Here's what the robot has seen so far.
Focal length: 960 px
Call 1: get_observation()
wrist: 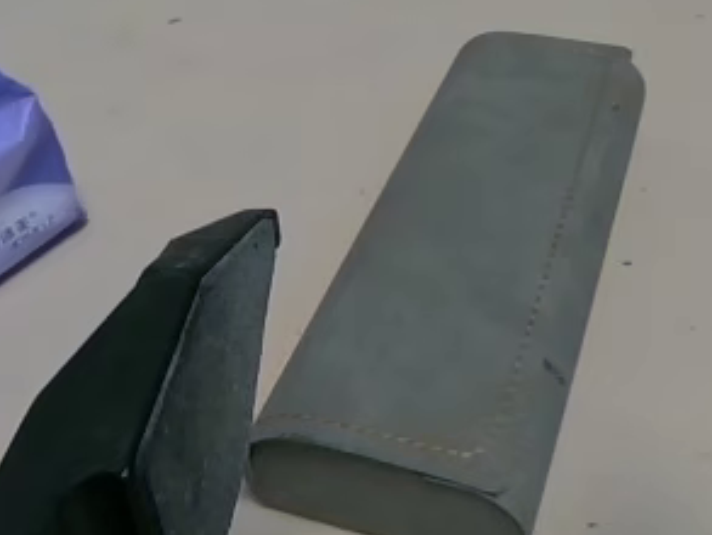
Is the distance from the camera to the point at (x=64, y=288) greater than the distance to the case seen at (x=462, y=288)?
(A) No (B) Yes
B
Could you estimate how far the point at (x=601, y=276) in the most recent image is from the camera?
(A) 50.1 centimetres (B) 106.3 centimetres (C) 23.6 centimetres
C
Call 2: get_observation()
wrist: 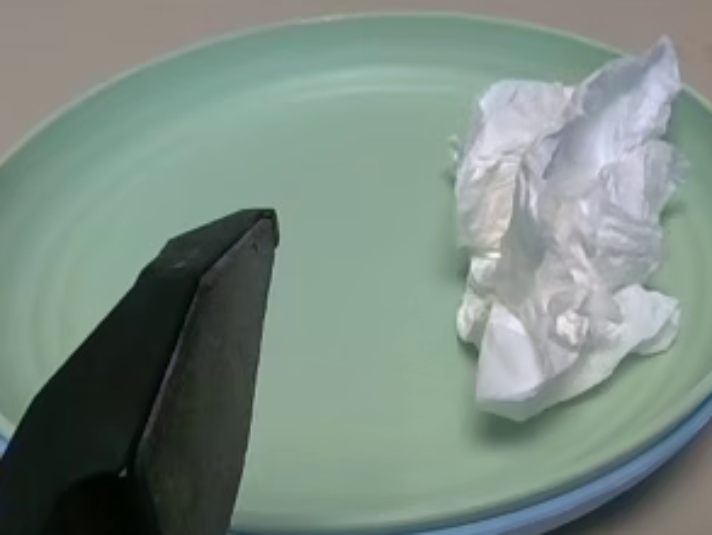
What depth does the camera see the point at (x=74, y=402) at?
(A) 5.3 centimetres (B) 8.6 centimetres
B
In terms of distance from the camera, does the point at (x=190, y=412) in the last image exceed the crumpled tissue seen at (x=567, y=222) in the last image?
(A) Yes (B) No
B
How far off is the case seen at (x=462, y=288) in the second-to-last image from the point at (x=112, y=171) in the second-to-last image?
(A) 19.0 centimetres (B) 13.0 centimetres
B
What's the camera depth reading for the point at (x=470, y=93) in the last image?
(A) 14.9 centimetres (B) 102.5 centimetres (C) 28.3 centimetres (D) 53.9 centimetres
C
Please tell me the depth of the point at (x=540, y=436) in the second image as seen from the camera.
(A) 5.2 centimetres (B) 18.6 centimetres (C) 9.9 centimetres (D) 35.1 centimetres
B
